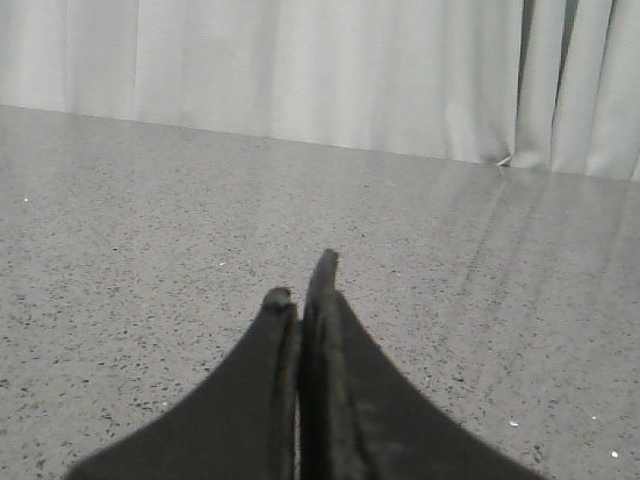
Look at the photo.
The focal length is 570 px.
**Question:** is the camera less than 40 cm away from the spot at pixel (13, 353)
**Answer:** Yes.

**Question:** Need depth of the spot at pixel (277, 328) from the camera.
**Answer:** Maybe 10.3 cm.

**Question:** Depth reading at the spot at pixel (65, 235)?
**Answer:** About 40.5 cm from the camera.

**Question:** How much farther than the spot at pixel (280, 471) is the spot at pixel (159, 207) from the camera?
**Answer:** Around 41.6 cm, I think.

